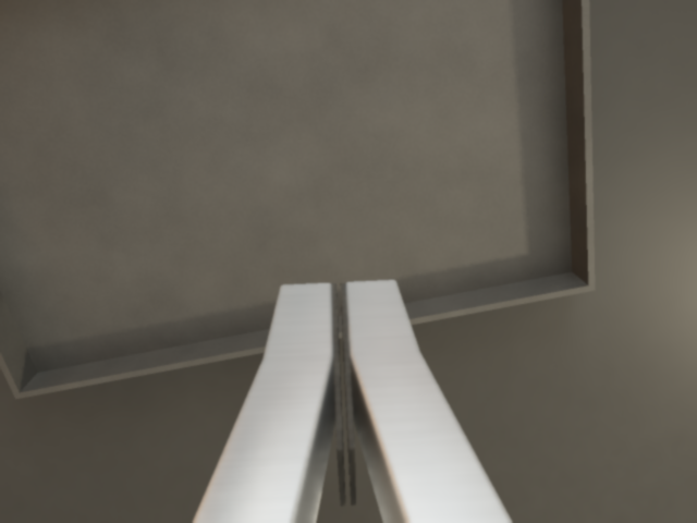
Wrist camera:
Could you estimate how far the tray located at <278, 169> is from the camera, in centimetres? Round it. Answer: Roughly 22 cm.
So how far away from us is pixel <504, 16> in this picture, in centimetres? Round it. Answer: Roughly 20 cm.
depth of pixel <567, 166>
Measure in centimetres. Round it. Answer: Roughly 22 cm.
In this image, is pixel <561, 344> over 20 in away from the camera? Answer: No.
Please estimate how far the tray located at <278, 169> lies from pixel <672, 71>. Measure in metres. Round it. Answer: Roughly 0.16 m.
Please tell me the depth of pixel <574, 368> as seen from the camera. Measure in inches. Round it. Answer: Roughly 10 in.
